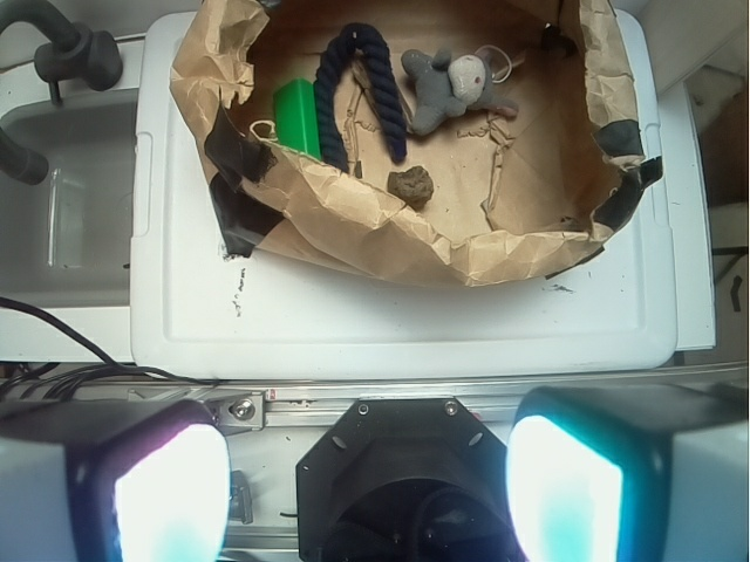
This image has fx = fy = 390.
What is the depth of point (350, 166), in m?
0.282
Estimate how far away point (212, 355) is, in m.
0.285
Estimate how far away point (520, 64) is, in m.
0.287
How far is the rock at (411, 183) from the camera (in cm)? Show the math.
True size ≈ 3.1 cm
Endpoints: (395, 172), (431, 197)
Apparent size = √((431 - 395)² + (197 - 172)²) = 44 px
Depth = focal length × true size / apparent size = 390 × 3.1 / 44 = 27.5 cm
